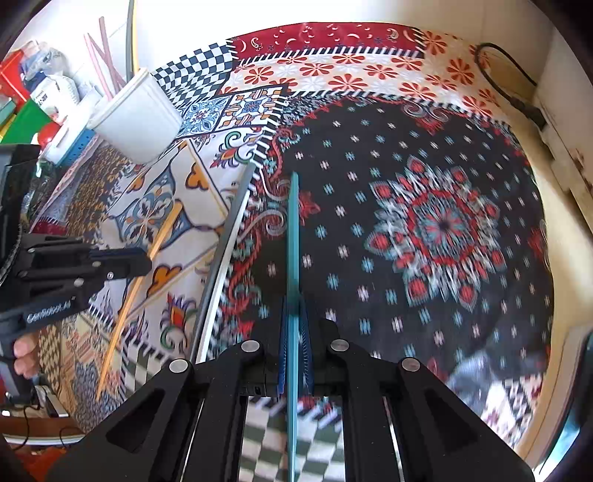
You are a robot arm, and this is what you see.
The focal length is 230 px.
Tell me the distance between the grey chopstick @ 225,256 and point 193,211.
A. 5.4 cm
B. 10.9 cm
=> A
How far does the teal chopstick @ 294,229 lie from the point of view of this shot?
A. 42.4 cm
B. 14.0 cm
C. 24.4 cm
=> B
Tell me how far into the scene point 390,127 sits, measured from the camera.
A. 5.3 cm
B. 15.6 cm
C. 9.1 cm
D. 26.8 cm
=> B
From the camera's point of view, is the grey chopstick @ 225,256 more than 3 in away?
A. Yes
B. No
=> A
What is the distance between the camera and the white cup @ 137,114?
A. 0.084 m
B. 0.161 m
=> B
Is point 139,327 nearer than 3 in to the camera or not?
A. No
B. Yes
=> A
